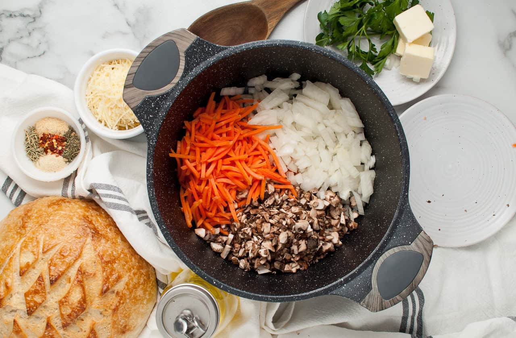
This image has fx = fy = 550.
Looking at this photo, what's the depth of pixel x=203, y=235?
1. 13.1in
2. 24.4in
2
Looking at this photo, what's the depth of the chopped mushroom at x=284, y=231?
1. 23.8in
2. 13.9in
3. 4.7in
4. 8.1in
1
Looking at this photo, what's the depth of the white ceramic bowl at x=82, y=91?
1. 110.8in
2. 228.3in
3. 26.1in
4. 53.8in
3
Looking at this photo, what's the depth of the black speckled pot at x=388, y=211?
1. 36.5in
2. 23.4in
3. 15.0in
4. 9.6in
2
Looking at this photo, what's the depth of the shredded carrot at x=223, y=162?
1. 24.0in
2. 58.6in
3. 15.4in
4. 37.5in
1
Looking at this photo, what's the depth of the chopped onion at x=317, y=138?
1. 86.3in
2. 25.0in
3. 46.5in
2
